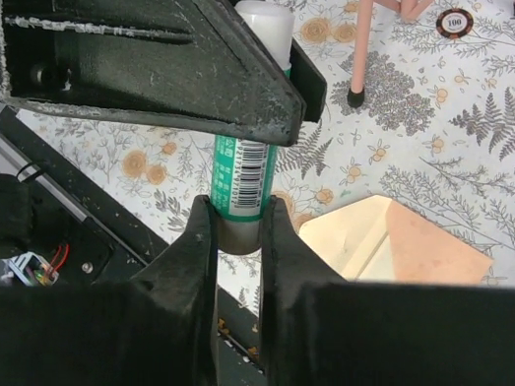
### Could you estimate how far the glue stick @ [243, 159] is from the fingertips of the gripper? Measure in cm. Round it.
Close to 4 cm.

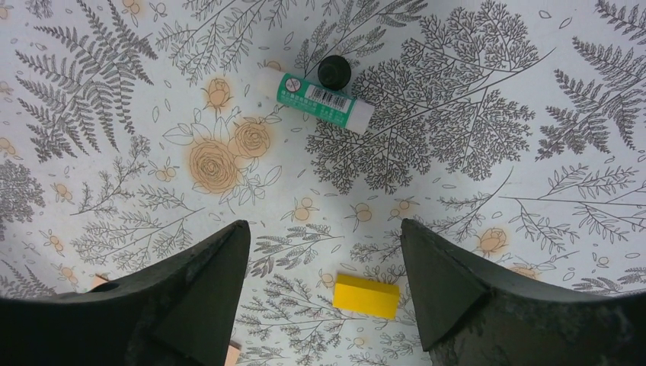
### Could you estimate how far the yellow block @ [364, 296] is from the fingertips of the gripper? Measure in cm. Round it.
Close to 13 cm.

